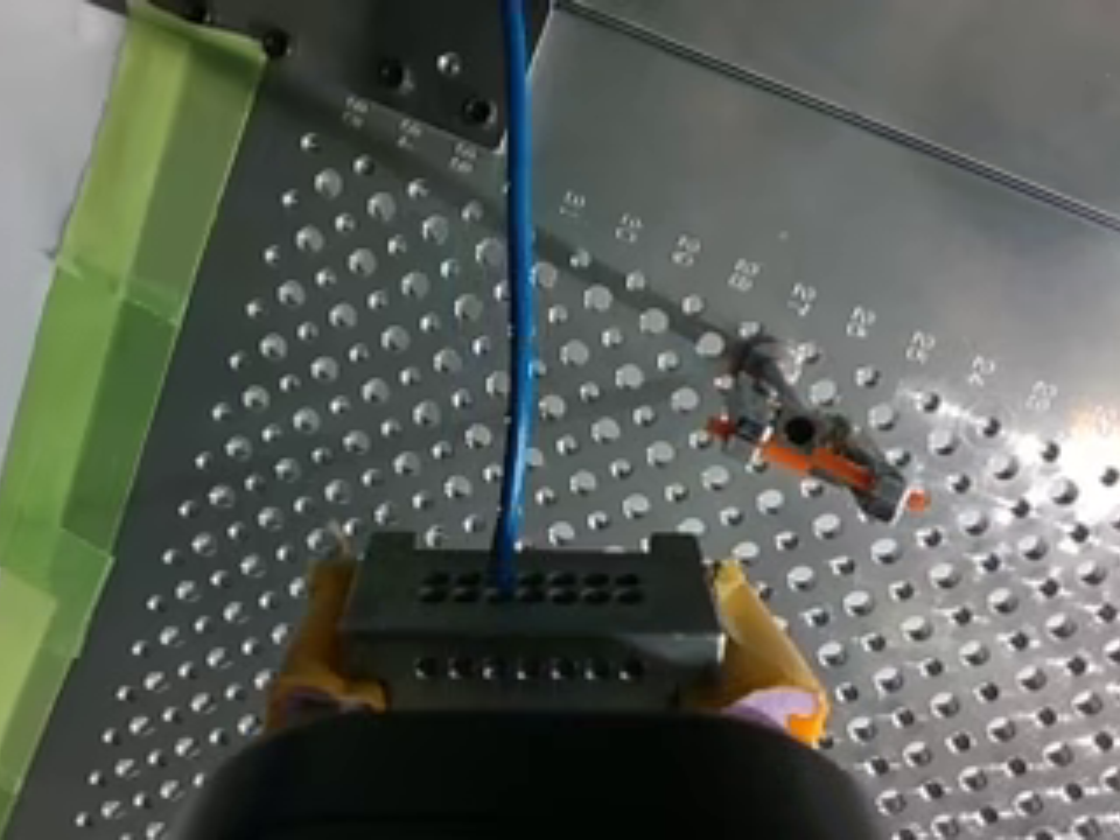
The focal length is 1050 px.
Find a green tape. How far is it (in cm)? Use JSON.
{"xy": [187, 68], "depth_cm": 35.9}
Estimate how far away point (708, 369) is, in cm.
34.9
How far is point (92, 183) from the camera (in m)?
0.37
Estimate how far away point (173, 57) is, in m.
0.36
